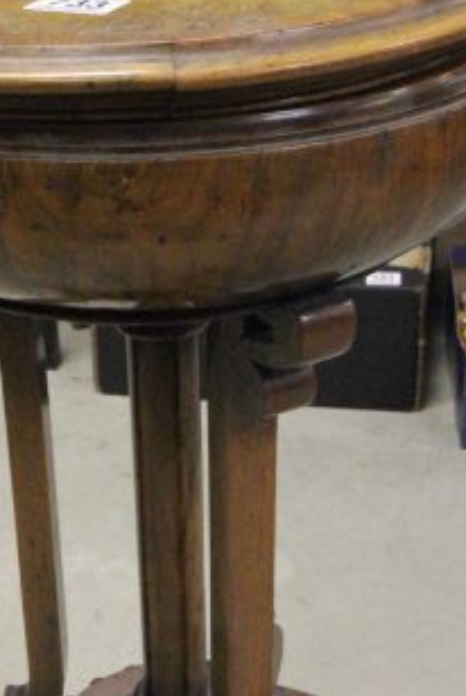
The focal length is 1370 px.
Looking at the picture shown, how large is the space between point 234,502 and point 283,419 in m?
1.03

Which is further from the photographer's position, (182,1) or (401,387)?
(401,387)

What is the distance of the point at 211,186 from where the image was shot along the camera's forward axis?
61cm

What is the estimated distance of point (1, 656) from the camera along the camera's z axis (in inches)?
55.5

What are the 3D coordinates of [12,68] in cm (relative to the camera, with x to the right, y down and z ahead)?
(-9, -12, 58)

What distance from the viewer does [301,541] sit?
62.7 inches

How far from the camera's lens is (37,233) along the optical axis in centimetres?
62

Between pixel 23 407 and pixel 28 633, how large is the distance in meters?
0.19

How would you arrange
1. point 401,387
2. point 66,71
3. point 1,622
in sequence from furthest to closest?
point 401,387, point 1,622, point 66,71

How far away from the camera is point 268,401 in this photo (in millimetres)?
745

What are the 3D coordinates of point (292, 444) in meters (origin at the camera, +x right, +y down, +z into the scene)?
(0.08, 0.13, 1.79)

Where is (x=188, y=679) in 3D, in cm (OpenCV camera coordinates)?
(-3, 25, 100)

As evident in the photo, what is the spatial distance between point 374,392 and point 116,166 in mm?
1297

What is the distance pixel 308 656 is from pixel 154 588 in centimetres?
48

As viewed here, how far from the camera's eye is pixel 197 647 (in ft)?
3.29

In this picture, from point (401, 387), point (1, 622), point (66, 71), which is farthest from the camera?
point (401, 387)

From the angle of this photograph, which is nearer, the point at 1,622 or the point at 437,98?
the point at 437,98

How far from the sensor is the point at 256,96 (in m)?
0.60

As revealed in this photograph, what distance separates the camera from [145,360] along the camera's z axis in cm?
88

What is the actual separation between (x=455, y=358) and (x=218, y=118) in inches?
53.3

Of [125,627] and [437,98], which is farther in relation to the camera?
[125,627]

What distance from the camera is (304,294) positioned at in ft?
2.34

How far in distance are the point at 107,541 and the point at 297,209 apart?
1.03 m
